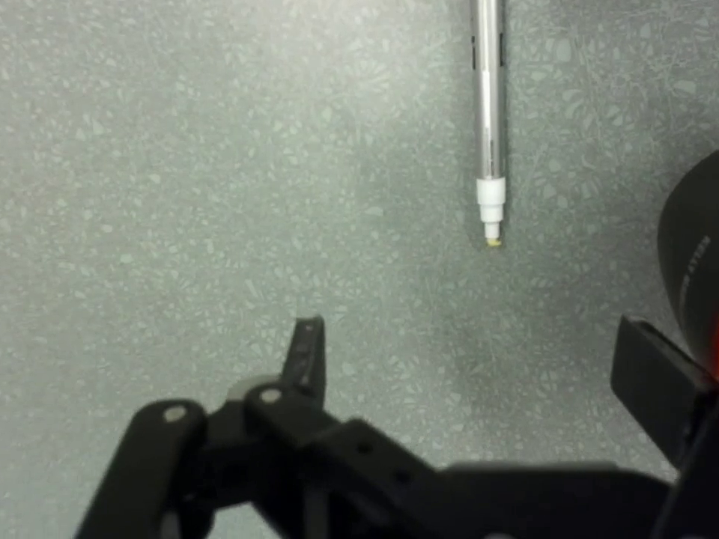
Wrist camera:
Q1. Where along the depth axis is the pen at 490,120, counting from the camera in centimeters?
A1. It's about 20.6 cm away.

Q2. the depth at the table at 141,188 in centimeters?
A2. Roughly 25.1 cm.

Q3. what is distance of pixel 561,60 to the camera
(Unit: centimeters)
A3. Roughly 19.6 cm from the viewpoint.

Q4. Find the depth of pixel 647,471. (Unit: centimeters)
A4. Its depth is about 26.0 cm.

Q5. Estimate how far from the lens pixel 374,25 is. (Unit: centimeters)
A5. Approximately 20.4 cm.

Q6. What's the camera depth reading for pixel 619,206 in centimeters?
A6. I'd say 21.3 cm.

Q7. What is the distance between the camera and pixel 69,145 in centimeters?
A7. 24.9 cm.

